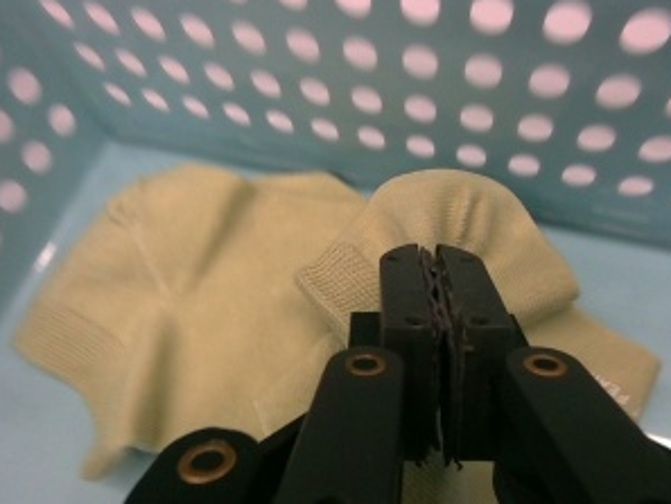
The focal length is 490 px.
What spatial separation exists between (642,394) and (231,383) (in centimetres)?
10.3

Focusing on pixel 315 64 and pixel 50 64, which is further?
pixel 50 64

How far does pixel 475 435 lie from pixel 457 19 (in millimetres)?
82

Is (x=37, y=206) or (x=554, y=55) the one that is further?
(x=37, y=206)

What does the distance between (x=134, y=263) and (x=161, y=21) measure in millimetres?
67

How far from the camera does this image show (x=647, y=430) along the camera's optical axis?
0.367 feet

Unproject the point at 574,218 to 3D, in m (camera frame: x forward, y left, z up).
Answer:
(0.142, -0.072, 0.010)

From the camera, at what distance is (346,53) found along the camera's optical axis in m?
0.12

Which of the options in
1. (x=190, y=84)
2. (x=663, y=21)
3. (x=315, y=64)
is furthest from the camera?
(x=190, y=84)

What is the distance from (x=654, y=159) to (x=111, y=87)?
0.16 meters

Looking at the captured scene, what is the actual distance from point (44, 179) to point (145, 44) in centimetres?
6.1

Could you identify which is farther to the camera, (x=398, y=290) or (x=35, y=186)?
(x=35, y=186)

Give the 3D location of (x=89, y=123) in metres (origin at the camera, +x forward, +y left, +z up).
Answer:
(0.181, 0.085, 0.045)

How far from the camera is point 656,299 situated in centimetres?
13.1

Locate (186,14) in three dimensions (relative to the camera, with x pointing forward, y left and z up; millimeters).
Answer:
(128, 37, 60)

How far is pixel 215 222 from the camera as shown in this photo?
0.15 m

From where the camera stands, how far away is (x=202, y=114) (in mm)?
165

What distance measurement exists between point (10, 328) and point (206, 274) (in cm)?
6.9

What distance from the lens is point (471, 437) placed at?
0.08 metres

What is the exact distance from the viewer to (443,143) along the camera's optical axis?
0.13m

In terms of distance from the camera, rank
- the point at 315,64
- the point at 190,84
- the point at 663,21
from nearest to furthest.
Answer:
the point at 663,21 < the point at 315,64 < the point at 190,84

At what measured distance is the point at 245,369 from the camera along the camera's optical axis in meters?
0.14

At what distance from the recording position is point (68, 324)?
150 mm
